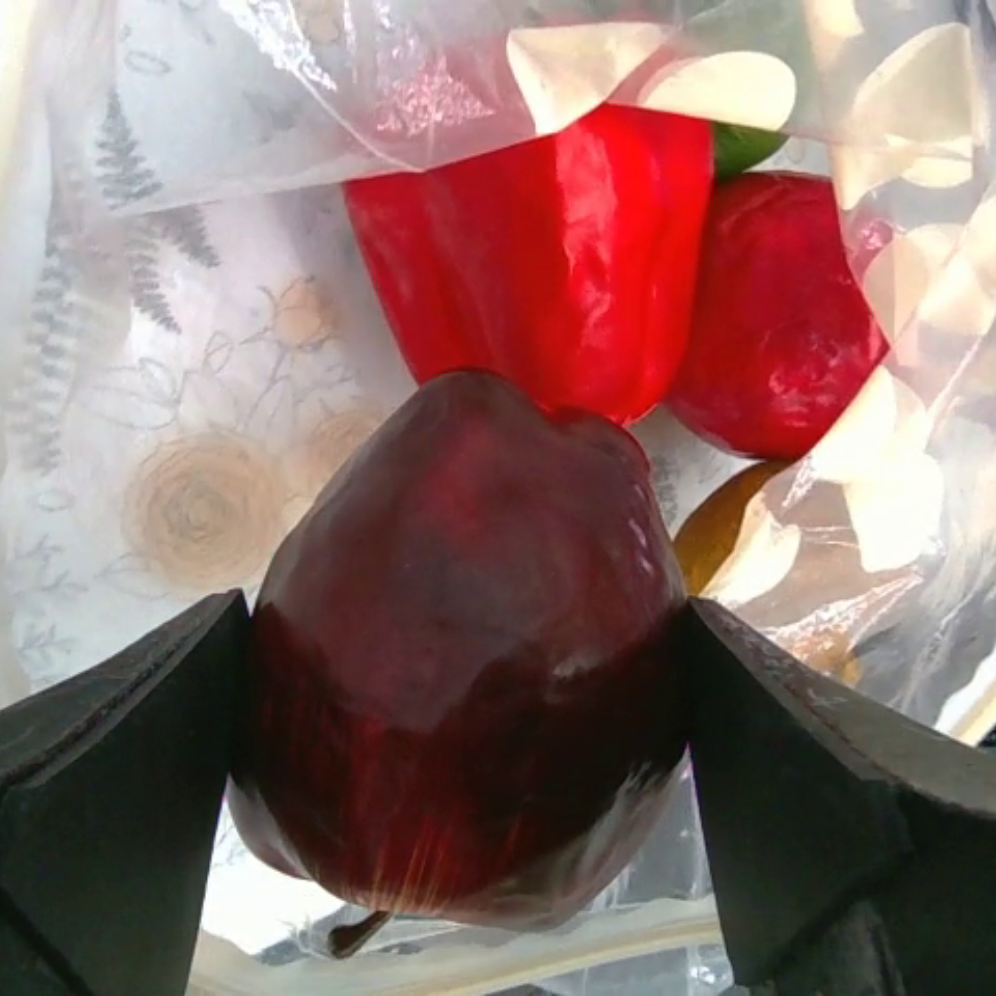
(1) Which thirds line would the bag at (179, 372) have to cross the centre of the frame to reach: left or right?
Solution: Right
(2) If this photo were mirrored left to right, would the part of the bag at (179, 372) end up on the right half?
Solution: Yes
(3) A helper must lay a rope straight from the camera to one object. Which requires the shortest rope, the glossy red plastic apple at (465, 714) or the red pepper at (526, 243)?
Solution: The glossy red plastic apple
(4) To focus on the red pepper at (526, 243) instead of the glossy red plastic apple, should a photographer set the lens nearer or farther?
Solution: Farther
